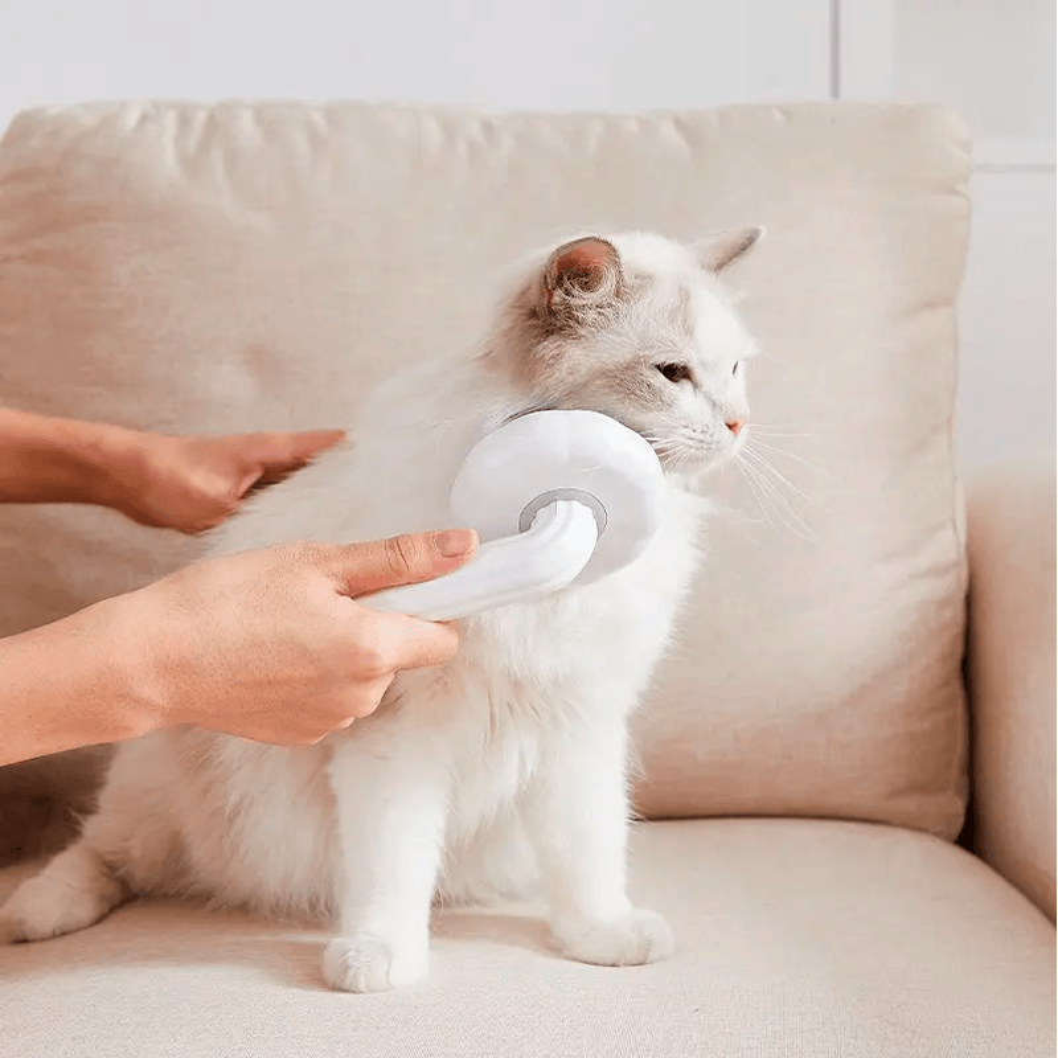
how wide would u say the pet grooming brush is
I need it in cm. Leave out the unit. 7.4
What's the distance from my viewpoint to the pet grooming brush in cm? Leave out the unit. 82.5
